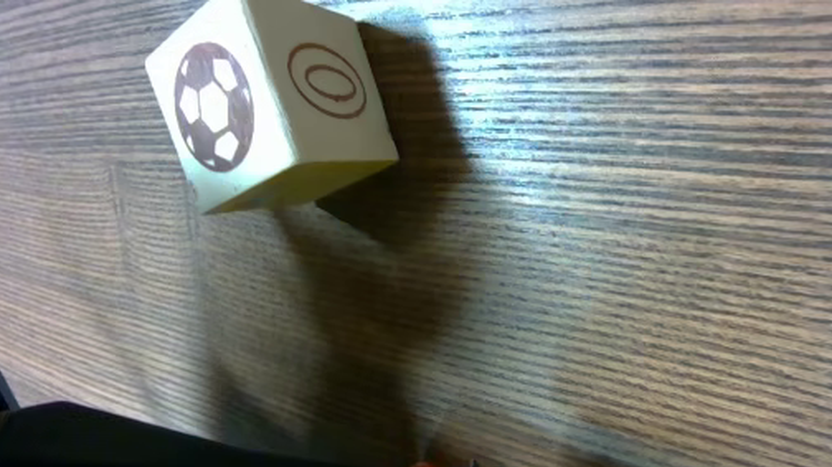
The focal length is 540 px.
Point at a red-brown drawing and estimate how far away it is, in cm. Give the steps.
Position in the image: (212, 89)
Edge pixels: (214, 43), (214, 170)
Apparent size = 170 - 43 = 127 px
Actual size ≈ 2.1 cm
Distance from the camera = focal length · actual size / apparent size = 540 · 2.1 / 127 = 8.9 cm
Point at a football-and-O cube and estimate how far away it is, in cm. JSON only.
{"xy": [260, 73], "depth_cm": 8.7}
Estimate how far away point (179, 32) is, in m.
0.09
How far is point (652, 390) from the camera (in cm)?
10.0
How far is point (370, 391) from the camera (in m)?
0.14
